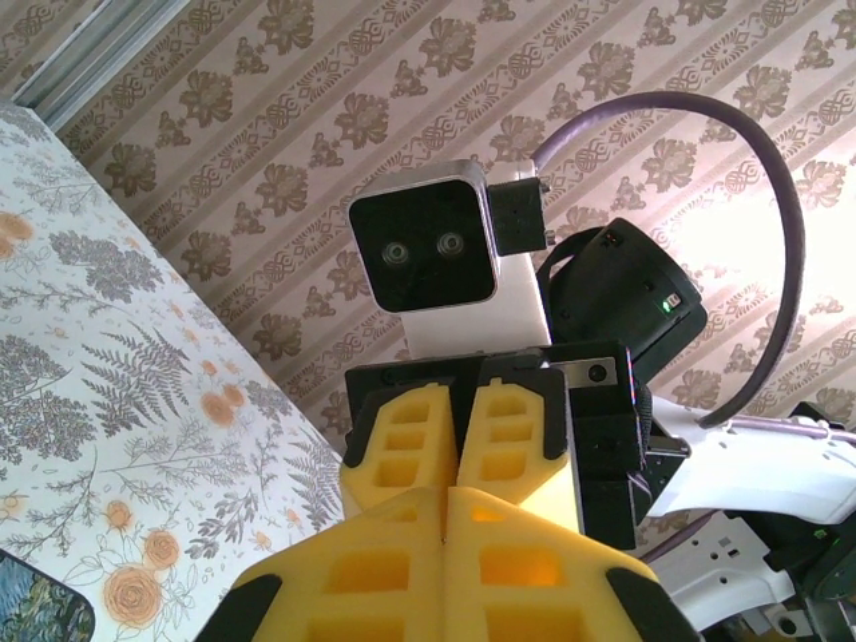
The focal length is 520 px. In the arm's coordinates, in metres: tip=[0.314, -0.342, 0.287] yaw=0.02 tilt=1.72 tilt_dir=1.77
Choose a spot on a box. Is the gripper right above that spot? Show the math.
Box: at (34, 609)
Spot straight below the gripper: below the image
Gap right in the image ≈ -0.027 m
Gap up in the image ≈ 0.095 m
Image right, in the arm's axes = (cos(yaw), sin(yaw)) = (cos(0.02), sin(0.02)) = (1.000, 0.020)
Image up, in the arm's axes = (-sin(yaw), cos(yaw)) = (-0.020, 1.000)
Move = gap right × image right + gap up × image up = -0.027 × (1.000, 0.020) + 0.095 × (-0.020, 1.000) = (-0.029, 0.094) m
Target = tip + move = (0.314, -0.342) + (-0.029, 0.094) = (0.285, -0.248) m
Distance to move = √((-0.029)² + 0.094²) = 0.098 m
Lined up (within 0.02 m)? 0.098 ≥ 0.02, so no
